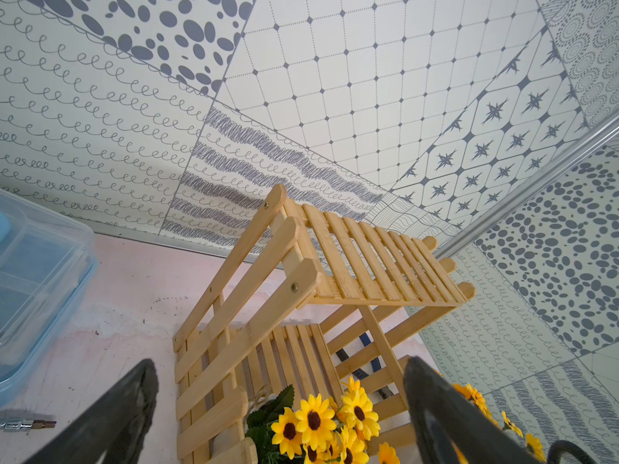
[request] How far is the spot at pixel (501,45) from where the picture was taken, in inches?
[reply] ~17.7 inches
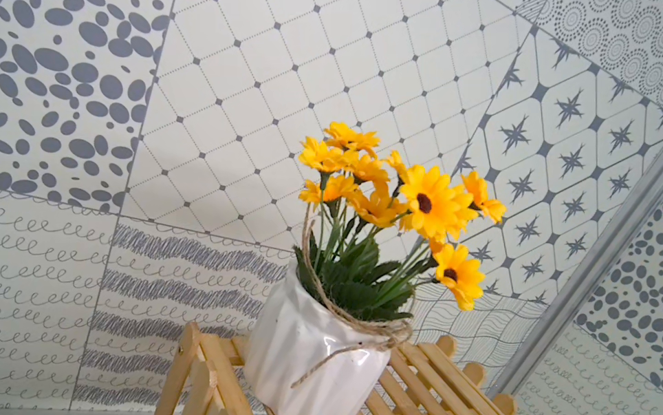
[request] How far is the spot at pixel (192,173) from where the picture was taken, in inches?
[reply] ~19.6 inches
